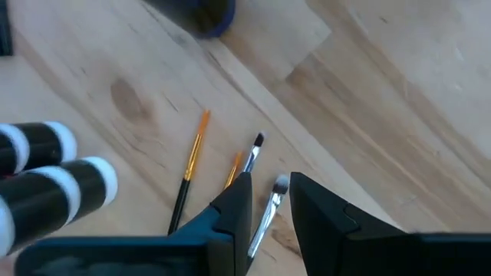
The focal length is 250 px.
Counting only the direction the gripper points, the silver-ferruled brush at pixel (x=268, y=211) is ahead of the jaw tips by 22 millimetres.
Laterally, the silver-ferruled brush at pixel (x=268, y=211) lies away from the gripper tips by 1 millimetre left.
Pointing the TCP at the silver-ferruled brush at pixel (x=268, y=211) means moving it in the image down.
